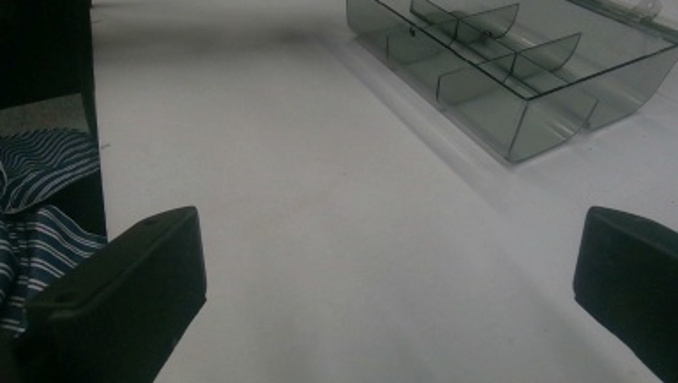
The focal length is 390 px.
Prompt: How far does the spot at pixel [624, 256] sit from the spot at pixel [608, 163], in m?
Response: 0.160m.

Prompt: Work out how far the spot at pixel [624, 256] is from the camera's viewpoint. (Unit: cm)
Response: 7.6cm.

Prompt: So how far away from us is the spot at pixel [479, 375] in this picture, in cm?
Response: 13.3cm.

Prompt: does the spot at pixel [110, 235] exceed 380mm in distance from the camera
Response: No.

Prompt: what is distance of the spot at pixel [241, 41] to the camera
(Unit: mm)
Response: 313mm.

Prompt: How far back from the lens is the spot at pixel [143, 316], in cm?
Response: 6.6cm.

